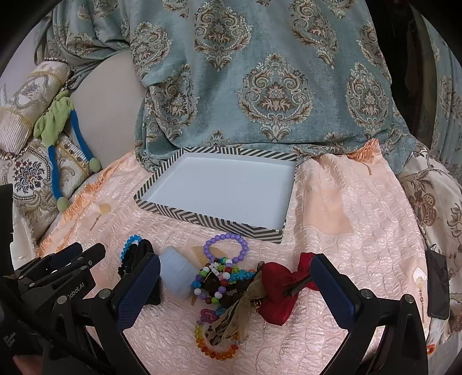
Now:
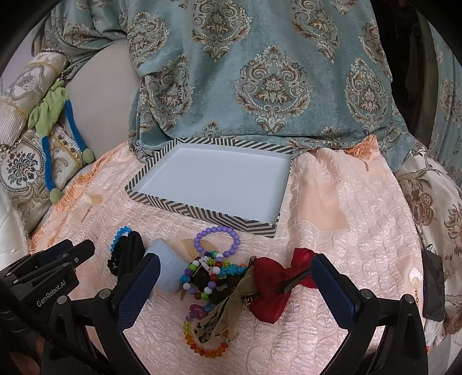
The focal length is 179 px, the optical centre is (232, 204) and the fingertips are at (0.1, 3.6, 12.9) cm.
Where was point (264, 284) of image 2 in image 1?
[272, 287]
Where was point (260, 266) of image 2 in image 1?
[268, 271]
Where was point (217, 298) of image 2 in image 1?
[228, 302]
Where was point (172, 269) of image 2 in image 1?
[184, 275]
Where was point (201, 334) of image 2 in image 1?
[212, 337]
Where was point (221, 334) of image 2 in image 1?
[232, 336]
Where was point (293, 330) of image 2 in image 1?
[301, 331]
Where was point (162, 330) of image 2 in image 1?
[173, 334]
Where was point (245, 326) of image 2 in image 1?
[255, 329]
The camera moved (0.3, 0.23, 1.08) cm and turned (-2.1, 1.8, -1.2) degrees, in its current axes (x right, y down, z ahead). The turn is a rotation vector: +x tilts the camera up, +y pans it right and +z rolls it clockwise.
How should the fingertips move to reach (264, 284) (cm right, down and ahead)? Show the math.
Match in image 1: (272, 287)
Lens distortion: small
Corrected for the turn = (272, 287) rotated by (2.1, -1.8, 1.2) degrees = (264, 279)
Shift in y = 279 - 284 = -5 px, too small to triangulate
Depth ~ 17.5 cm
Right of the camera ~ 3.3 cm
Down from the camera ~ 8.5 cm
From the fingertips = (right, down, depth) - fingertips = (3.3, 8.5, 17.5) - (0.1, 3.6, 12.9) = (3.2, 4.9, 4.6) cm
Would the fingertips close on that exact spot? no
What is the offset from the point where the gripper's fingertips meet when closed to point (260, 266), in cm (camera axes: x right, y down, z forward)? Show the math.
Match in image 1: (268, 271)
Lens distortion: small
Corrected for the turn = (268, 271) rotated by (2.1, -1.8, 1.2) degrees = (260, 264)
Shift in y = 264 - 266 = -2 px, too small to triangulate
Depth ~ 18.7 cm
Right of the camera ~ 3.1 cm
Down from the camera ~ 6.9 cm
From the fingertips = (right, down, depth) - fingertips = (3.1, 6.9, 18.7) - (0.1, 3.6, 12.9) = (3.0, 3.3, 5.8) cm
Would the fingertips close on that exact spot? no
